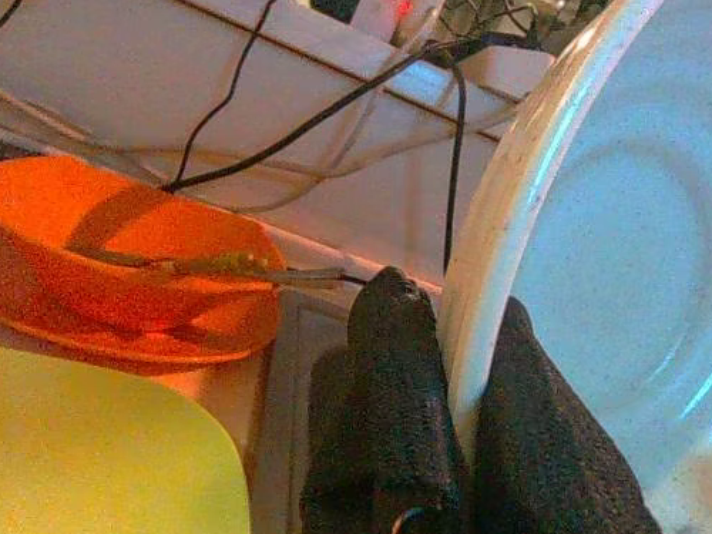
<question>Check which of point (x=567, y=131) and the orange bowl at (x=106, y=245) is farther from the camera.
(1) point (x=567, y=131) (2) the orange bowl at (x=106, y=245)</question>
<answer>(2) the orange bowl at (x=106, y=245)</answer>
<question>Depth estimate for point (x=222, y=0), please.
(1) 0.15 m (2) 0.48 m (3) 0.27 m (4) 0.08 m</question>
<answer>(2) 0.48 m</answer>
<question>Which one is deeper in the image, point (x=93, y=425) or point (x=382, y=304)?
(1) point (x=93, y=425) (2) point (x=382, y=304)</question>
<answer>(1) point (x=93, y=425)</answer>
<question>At what distance from the camera does point (x=595, y=295) appear?
(1) 0.29 m (2) 0.14 m (3) 1.38 m (4) 0.63 m</question>
<answer>(2) 0.14 m</answer>
<question>Estimate the true distance between point (x=567, y=131) and the orange bowl at (x=106, y=245).
(1) 0.68 m (2) 1.17 m (3) 0.40 m</question>
<answer>(3) 0.40 m</answer>
<question>Range to point (x=153, y=128)?
(1) 2.34 m (2) 4.99 m (3) 0.51 m (4) 1.09 m</question>
<answer>(3) 0.51 m</answer>
<question>What's the depth to point (x=456, y=14)?
(1) 0.55 m (2) 0.26 m (3) 0.38 m (4) 0.81 m</question>
<answer>(1) 0.55 m</answer>
